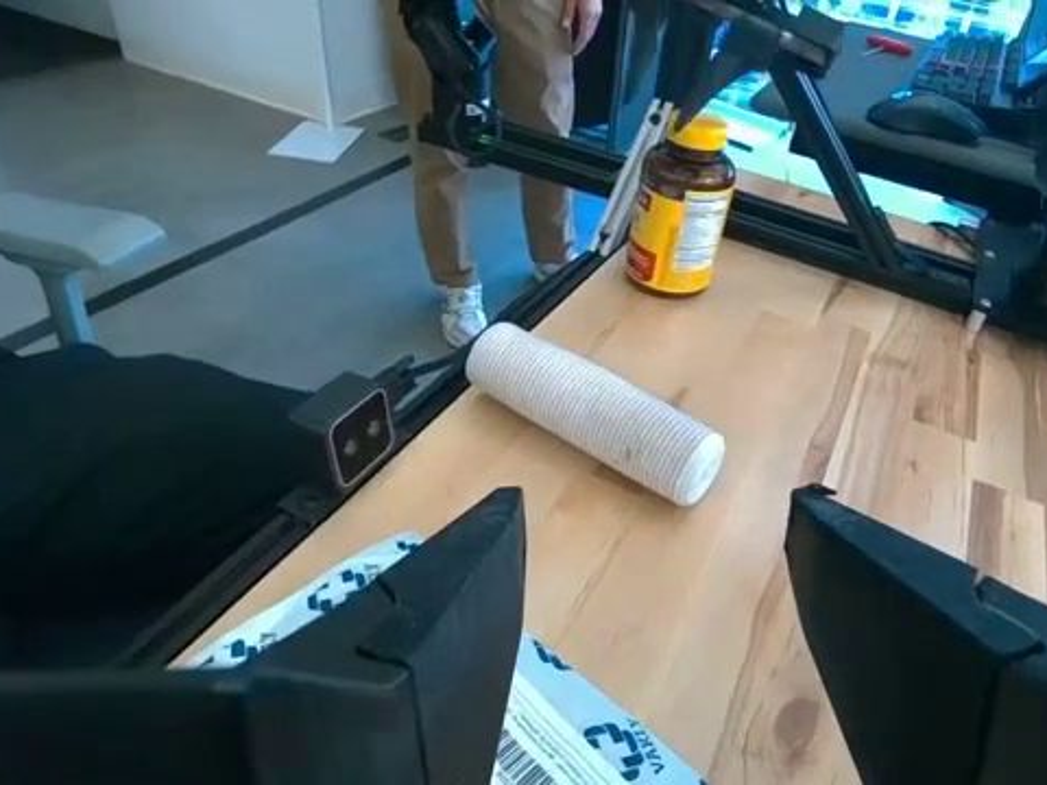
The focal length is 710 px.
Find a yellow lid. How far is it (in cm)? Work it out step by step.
Pixel: (703, 134)
Edges: (668, 134), (727, 134)
Size in pixels = 727 - 668 = 59 px
Real size: about 4.5 cm
Depth = focal length * real size / size in pixels = 710 * 4.5 / 59 = 54.2 cm
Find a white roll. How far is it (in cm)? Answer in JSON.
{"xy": [592, 408], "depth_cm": 40.3}
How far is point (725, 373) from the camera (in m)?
0.511
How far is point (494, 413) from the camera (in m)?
0.445
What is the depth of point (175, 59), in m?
3.115
